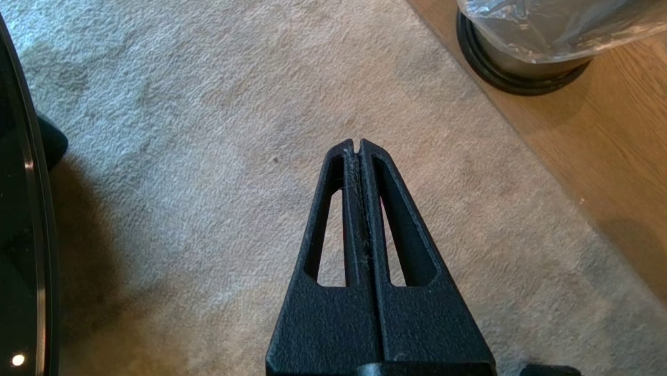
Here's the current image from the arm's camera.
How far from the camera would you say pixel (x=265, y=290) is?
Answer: 65.5 centimetres.
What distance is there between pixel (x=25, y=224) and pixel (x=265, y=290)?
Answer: 46.1 centimetres.
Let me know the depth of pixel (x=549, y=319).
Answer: 67.4 centimetres.
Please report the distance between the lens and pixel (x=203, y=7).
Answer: 69.3 centimetres.
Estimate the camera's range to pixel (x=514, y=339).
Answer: 66.8 centimetres.
